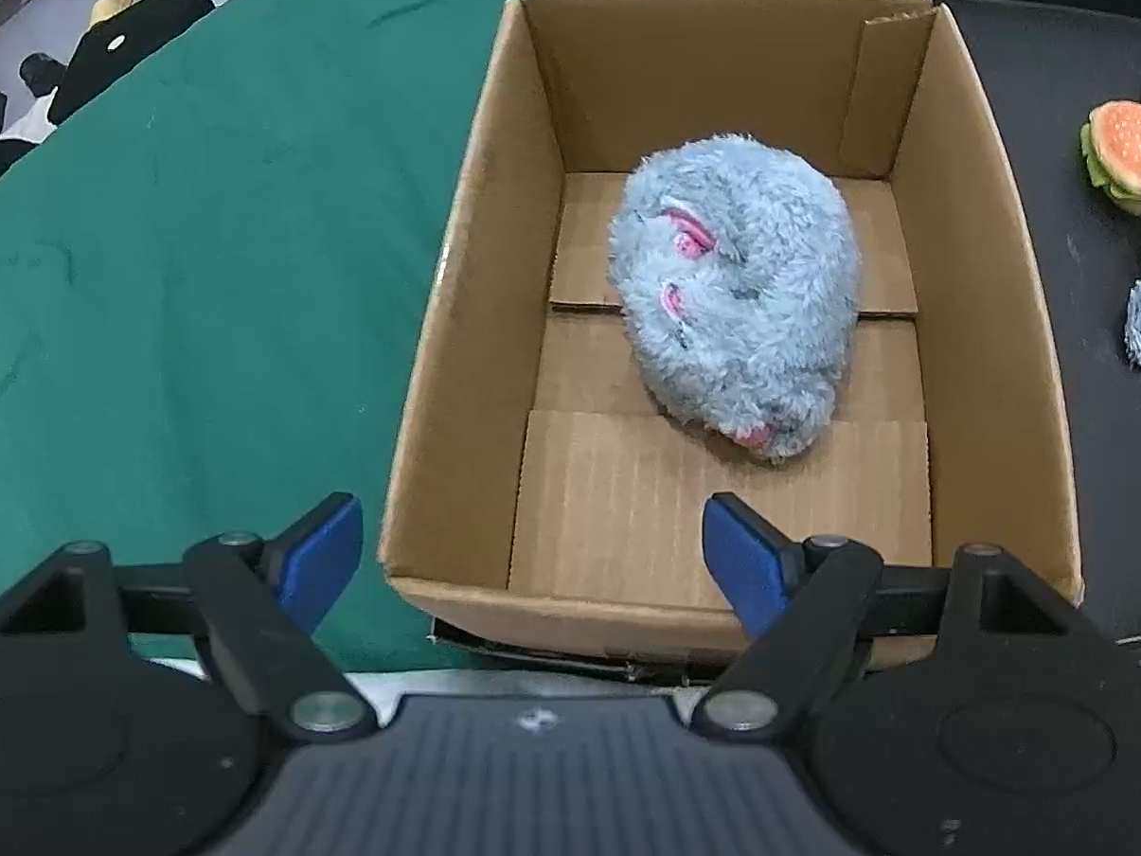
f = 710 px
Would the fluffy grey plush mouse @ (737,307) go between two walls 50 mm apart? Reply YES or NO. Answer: NO
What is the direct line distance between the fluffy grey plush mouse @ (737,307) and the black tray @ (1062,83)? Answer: 255 mm
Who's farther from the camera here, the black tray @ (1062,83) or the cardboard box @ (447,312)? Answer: The black tray
